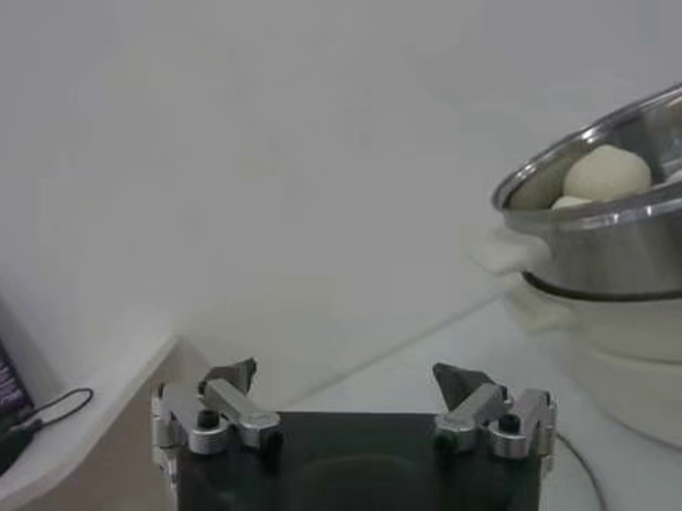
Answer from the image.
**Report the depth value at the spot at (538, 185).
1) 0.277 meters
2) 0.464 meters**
2

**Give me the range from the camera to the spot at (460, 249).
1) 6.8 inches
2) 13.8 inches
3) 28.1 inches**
3

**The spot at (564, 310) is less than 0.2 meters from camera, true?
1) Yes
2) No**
2

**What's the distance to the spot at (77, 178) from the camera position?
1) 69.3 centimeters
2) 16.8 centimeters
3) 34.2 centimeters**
1

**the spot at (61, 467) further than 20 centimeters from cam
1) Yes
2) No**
1

